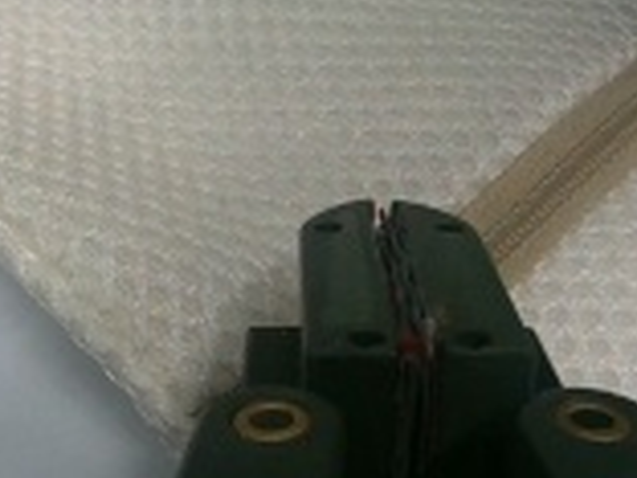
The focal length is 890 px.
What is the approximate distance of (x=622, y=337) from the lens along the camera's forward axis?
0.106 meters

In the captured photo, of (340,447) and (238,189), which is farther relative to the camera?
(238,189)

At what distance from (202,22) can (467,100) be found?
0.147 feet

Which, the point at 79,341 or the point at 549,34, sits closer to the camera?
the point at 79,341

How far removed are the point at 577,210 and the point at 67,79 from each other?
8.1 centimetres

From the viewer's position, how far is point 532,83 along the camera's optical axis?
14.3 centimetres

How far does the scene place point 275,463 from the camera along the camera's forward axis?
0.216 ft

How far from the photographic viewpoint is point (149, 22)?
0.145 m

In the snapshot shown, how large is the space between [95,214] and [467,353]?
2.20 inches

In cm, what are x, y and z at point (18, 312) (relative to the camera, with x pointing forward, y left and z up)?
(11.8, 4.0, -1.0)

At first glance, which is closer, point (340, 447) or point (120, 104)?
point (340, 447)

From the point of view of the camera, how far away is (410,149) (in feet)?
0.410

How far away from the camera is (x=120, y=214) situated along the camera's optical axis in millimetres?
109

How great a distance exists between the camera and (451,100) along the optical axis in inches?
5.54

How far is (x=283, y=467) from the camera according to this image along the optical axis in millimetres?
66

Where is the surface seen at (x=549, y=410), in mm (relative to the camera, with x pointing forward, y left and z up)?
(72, -19, -14)

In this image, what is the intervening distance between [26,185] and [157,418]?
0.046 m

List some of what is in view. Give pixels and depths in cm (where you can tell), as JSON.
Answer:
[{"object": "mesh bag", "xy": [251, 26]}, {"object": "zipper", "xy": [577, 173], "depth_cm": 13.4}]
